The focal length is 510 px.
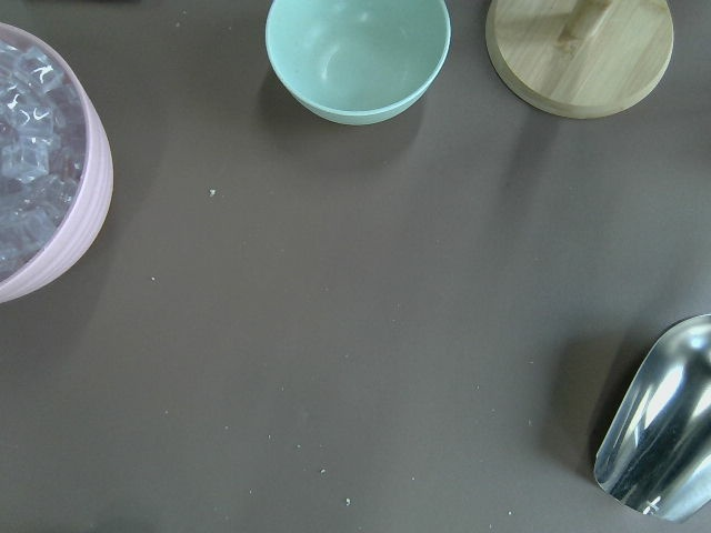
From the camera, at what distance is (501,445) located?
14.45 inches

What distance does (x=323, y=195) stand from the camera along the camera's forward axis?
0.409 metres

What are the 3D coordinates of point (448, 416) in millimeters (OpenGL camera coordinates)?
(66, -110, -372)

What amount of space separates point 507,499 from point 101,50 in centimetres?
48.5

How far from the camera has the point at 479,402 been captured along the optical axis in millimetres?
373

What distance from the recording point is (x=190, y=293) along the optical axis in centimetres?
39.7

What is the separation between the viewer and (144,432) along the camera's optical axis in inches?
14.90

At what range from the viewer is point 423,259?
39.6cm

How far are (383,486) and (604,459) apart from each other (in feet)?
0.498

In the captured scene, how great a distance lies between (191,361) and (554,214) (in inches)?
11.81

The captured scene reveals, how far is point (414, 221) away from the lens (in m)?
0.402

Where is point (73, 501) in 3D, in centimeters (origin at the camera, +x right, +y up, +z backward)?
(-20.5, -17.2, -37.1)

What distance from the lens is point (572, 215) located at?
0.398 m

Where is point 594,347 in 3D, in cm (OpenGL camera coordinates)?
(17.5, -6.0, -37.8)

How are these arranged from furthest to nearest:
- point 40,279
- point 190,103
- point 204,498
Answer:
1. point 190,103
2. point 204,498
3. point 40,279

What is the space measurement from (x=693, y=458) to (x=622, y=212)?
17.9cm

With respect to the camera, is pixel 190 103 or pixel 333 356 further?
pixel 190 103

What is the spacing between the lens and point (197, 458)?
14.71 inches

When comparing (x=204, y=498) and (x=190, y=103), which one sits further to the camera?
(x=190, y=103)

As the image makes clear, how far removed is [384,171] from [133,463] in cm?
29.0

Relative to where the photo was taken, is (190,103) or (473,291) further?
(190,103)

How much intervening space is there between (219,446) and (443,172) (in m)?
0.269

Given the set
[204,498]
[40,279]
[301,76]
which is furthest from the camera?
[301,76]
